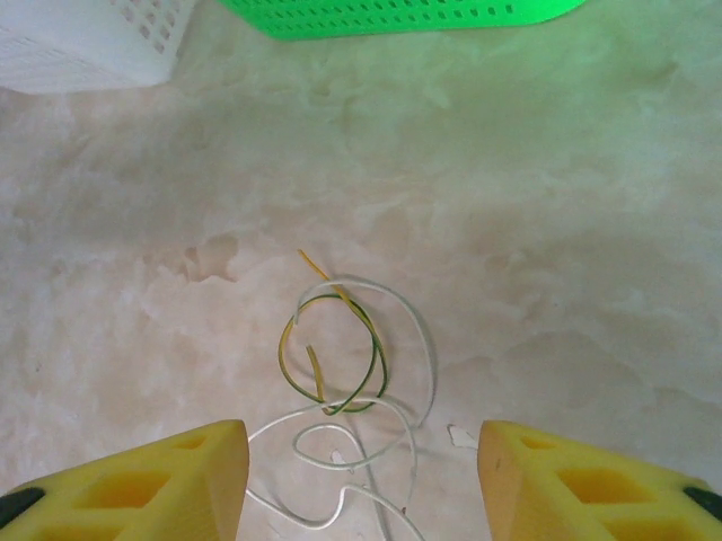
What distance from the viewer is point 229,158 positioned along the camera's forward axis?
0.257 metres

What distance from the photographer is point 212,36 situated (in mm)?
297

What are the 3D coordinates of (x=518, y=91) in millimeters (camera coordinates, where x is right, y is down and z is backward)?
(66, -78, -186)

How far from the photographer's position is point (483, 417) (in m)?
0.160

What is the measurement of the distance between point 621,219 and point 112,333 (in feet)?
0.887

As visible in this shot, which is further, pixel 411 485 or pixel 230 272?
pixel 230 272

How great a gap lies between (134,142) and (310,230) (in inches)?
6.89

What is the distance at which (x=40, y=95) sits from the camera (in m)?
0.393

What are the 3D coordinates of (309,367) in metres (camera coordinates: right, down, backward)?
(-0.023, 0.041, -0.197)

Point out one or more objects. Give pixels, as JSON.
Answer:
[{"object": "dark green strand", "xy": [316, 378]}, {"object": "whitish strand", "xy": [426, 349]}]

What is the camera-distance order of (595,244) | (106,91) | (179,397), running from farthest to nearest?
(106,91), (179,397), (595,244)

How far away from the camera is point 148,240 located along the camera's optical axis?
0.272 metres

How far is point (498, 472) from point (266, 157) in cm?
20.6

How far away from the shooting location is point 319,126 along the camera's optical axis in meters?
0.232

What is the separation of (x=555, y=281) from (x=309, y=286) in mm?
106

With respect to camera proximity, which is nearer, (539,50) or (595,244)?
(595,244)

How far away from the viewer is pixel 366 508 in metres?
0.170

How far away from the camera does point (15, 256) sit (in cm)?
34.0
